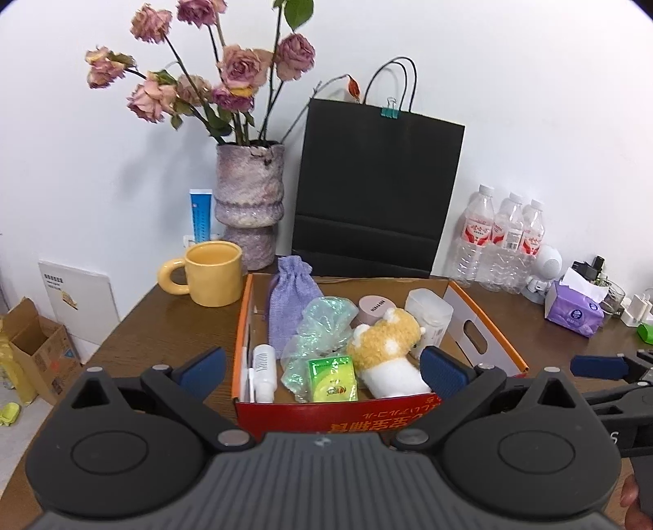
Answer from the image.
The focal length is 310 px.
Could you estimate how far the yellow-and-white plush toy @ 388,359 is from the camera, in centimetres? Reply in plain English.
The camera sees the yellow-and-white plush toy @ 388,359 at a depth of 31.8 centimeters.
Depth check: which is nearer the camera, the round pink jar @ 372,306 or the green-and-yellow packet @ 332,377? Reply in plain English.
Between the green-and-yellow packet @ 332,377 and the round pink jar @ 372,306, the nearer to the camera turns out to be the green-and-yellow packet.
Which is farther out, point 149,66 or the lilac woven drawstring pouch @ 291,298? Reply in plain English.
Of point 149,66 and the lilac woven drawstring pouch @ 291,298, the camera is farther from point 149,66.
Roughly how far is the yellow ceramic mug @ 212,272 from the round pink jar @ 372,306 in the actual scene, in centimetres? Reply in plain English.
The real-world distance between the yellow ceramic mug @ 212,272 and the round pink jar @ 372,306 is approximately 24.0 centimeters.
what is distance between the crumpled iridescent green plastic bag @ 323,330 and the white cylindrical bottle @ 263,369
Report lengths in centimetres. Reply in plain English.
Straight-line distance, the crumpled iridescent green plastic bag @ 323,330 to the white cylindrical bottle @ 263,369: 8.4 centimeters.
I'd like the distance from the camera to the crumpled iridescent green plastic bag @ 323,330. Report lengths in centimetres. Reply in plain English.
The distance between the camera and the crumpled iridescent green plastic bag @ 323,330 comes out to 35.8 centimeters.
